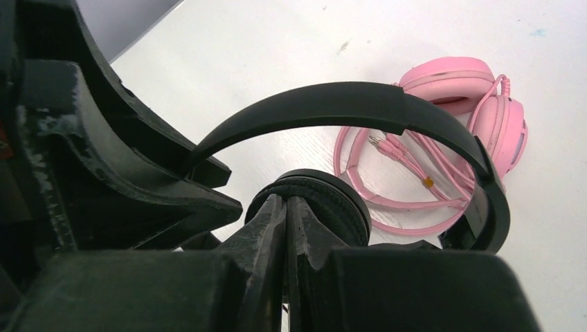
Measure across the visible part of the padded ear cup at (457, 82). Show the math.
Real size ~ 7.2 cm
Endpoints: (420, 65), (483, 95)
Size in pixels = sqrt((483 - 420)**2 + (95 - 65)**2) = 70 px
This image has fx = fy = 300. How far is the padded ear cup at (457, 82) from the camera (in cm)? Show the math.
Depth = focal length * real size / size in pixels = 300 * 7.2 / 70 = 30.9 cm
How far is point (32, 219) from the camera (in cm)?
8.3
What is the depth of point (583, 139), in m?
0.364
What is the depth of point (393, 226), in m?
0.376
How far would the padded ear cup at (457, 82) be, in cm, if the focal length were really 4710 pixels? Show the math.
Depth = focal length * real size / size in pixels = 4710 * 7.2 / 70 = 484.5 cm
